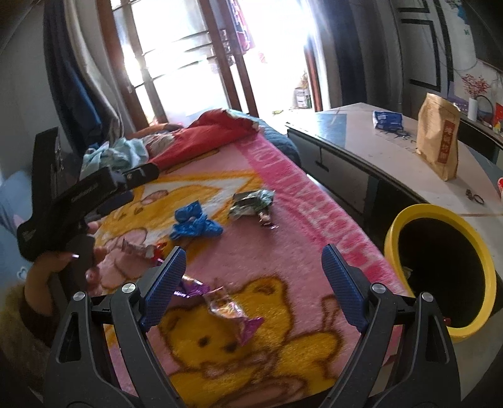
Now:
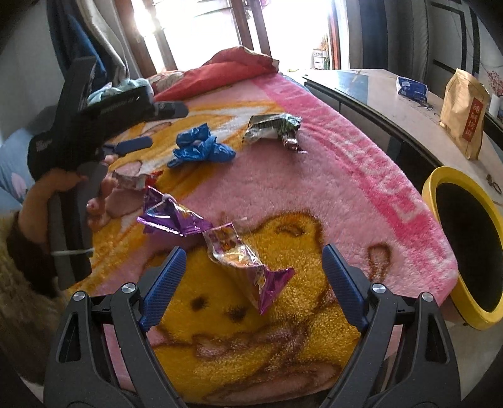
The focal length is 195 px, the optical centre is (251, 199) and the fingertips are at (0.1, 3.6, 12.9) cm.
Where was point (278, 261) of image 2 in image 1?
[256, 311]
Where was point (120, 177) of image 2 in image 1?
[130, 245]
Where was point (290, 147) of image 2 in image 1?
[264, 224]
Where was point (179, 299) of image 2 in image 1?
[190, 339]
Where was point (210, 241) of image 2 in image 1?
[208, 300]
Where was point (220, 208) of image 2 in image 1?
[214, 275]
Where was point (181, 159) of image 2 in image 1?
[180, 234]
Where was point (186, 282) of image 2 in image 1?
[194, 328]
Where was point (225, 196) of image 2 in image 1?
[217, 265]
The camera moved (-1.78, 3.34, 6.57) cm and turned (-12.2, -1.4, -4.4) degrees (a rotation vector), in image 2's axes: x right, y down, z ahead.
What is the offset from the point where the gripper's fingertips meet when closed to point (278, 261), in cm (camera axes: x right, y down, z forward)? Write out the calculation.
In image 1: (256, 311)
Lens distortion: too large to triangulate
Depth ≈ 13.8 cm
Right of the camera = (x − centre x) × depth ÷ focal length = (278 − 251) × 13.8 ÷ 195 = 1.9 cm
Down from the camera = (y − centre y) × depth ÷ focal length = (261 − 199) × 13.8 ÷ 195 = 4.4 cm
From the fingertips = (right, down, depth) − fingertips = (1.9, 4.4, 13.8) − (0.1, 3.6, 12.9) = (1.8, 0.8, 0.9) cm
Between the fingers? maybe
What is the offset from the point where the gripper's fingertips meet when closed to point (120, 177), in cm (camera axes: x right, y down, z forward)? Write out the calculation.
In image 1: (130, 245)
Lens distortion: noticeable, but triangulation still works here
With the camera's turn undone = (130, 245) rotated by (12.2, 1.4, 4.4) degrees = (138, 194)
Parallax in x = 138 − 120 = 18 px
Pixels from centre = 138 − 251 = -113 px
Depth = (focal length × move right − pixels from centre × move ahead) ÷ parallax = (195 × (-1.78) − (-113) × 6.57) ÷ 18 = (-347.1 − (-742.41)) ÷ 18 = 395.31 ÷ 18 = 22.0 cm
Right of the camera ≈ -17.9 cm
Down from the camera ≈ -3.1 cm
From the fingertips = (right, down, depth) − fingertips = (-17.9, -3.1, 22.0) − (0.1, 3.6, 12.9) = (-18.0, -6.7, 9.1) cm
Between the fingers? no
